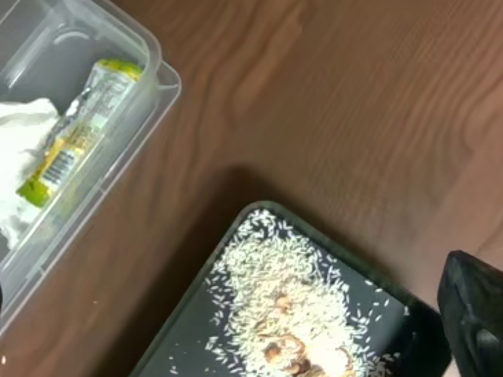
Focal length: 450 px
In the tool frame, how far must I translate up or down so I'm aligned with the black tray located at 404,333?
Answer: Shift 22.9 centimetres down.
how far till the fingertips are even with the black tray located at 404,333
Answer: Estimated 19.0 centimetres.
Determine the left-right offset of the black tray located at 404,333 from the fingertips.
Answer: Should be 15.7 centimetres to the right.
